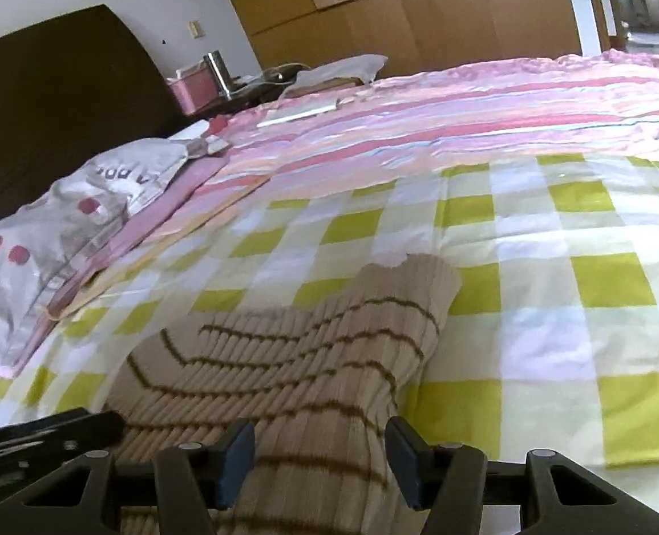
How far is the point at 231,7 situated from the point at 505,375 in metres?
2.428

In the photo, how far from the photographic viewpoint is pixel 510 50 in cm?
178.7

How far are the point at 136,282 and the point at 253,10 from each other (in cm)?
206.5

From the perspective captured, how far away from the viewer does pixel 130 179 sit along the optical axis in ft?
2.435

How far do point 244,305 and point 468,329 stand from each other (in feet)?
0.661

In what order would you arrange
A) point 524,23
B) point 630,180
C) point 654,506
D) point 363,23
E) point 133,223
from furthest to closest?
point 363,23
point 524,23
point 133,223
point 630,180
point 654,506

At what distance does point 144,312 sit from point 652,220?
50.7cm

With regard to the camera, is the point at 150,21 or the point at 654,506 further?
the point at 150,21

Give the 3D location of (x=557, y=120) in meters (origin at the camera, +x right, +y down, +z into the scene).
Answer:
(0.328, -0.223, 0.530)

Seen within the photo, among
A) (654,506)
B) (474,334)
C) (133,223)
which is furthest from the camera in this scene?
(133,223)

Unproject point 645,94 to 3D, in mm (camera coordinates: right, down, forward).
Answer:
(536, -319, 538)

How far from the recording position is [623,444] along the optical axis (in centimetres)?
16.1

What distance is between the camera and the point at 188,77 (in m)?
1.393

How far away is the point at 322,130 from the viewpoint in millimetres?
846

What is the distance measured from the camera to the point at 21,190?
2.817ft

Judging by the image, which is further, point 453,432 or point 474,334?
point 474,334

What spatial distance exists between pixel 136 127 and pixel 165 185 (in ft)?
2.079

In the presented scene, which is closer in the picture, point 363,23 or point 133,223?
point 133,223

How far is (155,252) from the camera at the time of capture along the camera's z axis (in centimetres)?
60.6

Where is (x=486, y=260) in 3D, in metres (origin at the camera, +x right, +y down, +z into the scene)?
(0.120, -0.007, 0.311)

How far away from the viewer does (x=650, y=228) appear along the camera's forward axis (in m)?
0.272

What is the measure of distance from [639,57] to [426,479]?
3.900 ft

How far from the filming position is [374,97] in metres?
0.951
